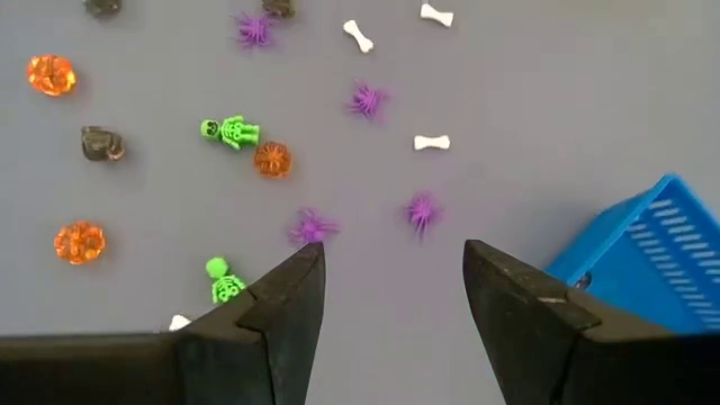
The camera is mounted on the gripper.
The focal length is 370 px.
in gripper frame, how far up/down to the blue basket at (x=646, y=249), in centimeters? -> Down 6.8 cm.
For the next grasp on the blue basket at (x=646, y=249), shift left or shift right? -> Right.
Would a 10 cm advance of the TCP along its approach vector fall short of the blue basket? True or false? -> True.
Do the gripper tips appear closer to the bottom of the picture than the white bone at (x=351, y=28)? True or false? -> True.
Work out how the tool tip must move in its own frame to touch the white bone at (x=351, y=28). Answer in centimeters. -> Left 1.6 cm / up 8.1 cm / forward 19.0 cm.
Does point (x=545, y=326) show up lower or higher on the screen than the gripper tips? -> Lower.
